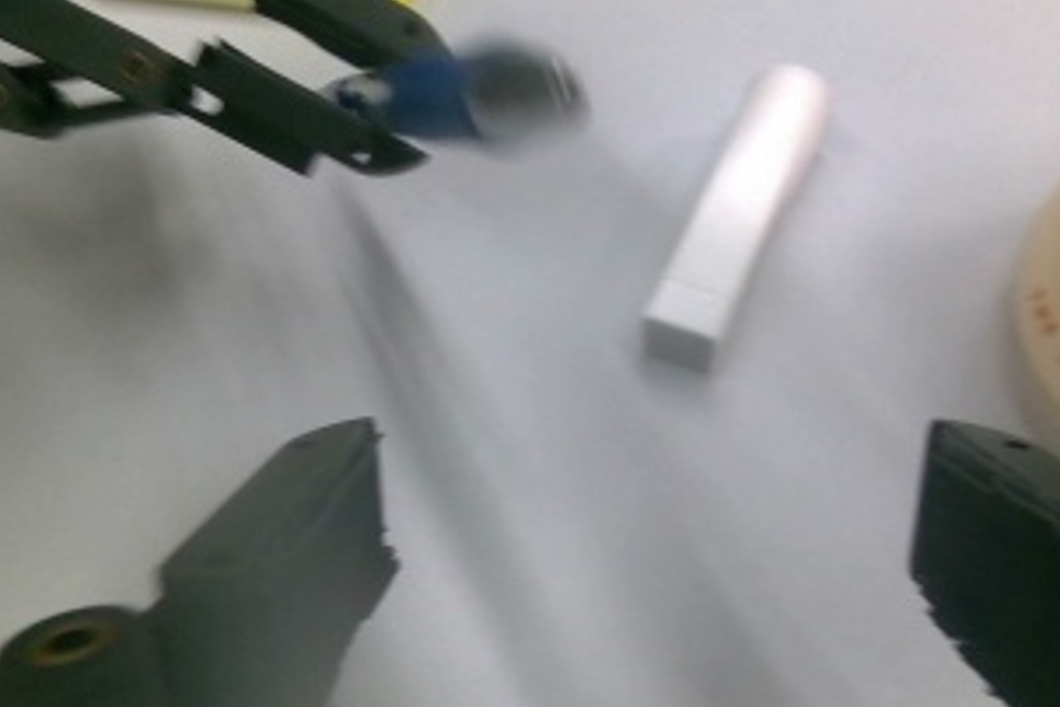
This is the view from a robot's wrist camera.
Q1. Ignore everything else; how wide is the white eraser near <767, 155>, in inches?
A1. 0.7

